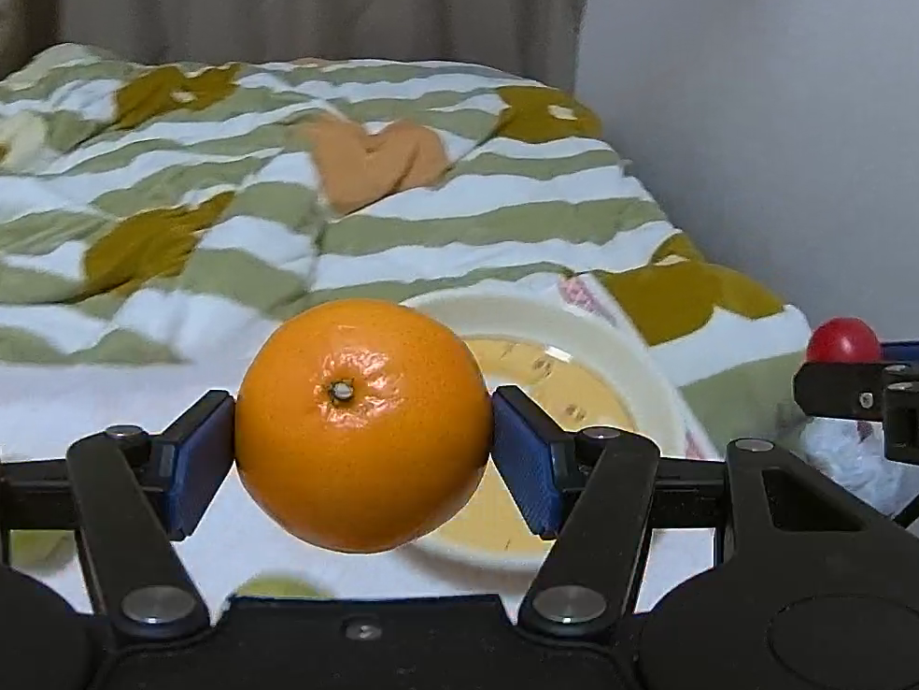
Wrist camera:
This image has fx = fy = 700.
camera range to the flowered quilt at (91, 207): 88.4 centimeters.
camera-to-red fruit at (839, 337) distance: 20.1 centimeters.
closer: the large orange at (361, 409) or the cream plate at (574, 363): The large orange.
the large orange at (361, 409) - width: 5.2 centimeters.
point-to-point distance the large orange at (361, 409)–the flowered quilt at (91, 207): 84.1 centimeters.
